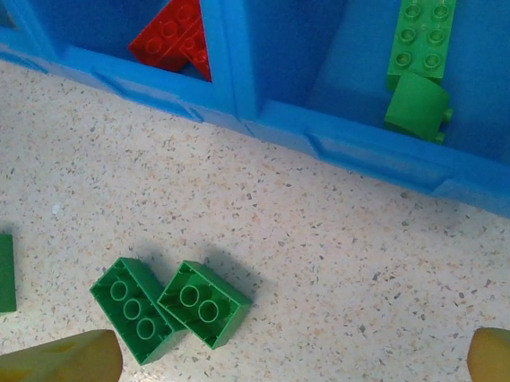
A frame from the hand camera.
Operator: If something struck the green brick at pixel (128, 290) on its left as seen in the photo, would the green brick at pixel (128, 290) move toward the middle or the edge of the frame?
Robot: the middle
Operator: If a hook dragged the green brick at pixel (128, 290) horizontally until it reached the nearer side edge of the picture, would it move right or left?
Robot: left
